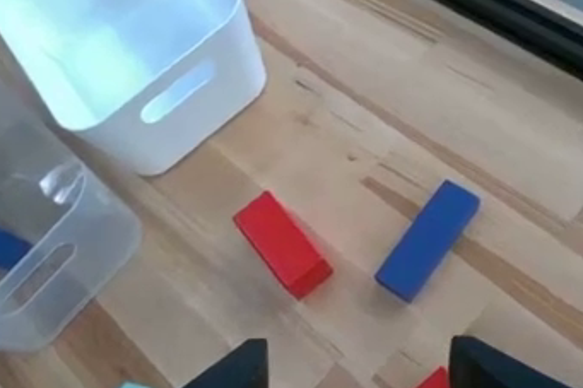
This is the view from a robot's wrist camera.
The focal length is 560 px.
- the red block located at (300, 269) less than 4 in from the end effector fingertips
(Y/N)
- N
